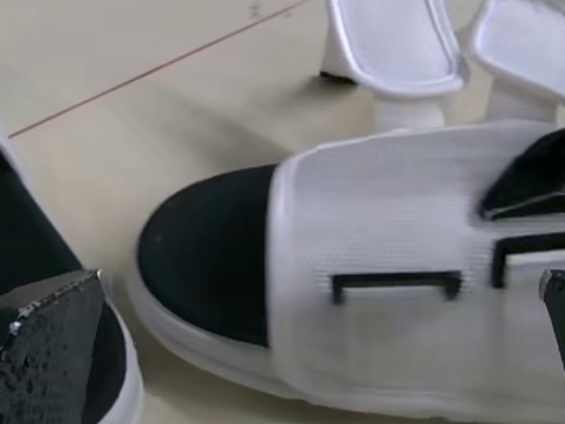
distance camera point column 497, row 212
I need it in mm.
The depth is 160 mm.
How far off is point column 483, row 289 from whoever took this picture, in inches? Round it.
Its depth is about 6 in.
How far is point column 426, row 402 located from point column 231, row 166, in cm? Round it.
About 14 cm, straight-line.
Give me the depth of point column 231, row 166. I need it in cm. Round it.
Close to 28 cm.
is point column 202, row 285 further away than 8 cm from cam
Yes
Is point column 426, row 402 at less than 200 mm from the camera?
Yes
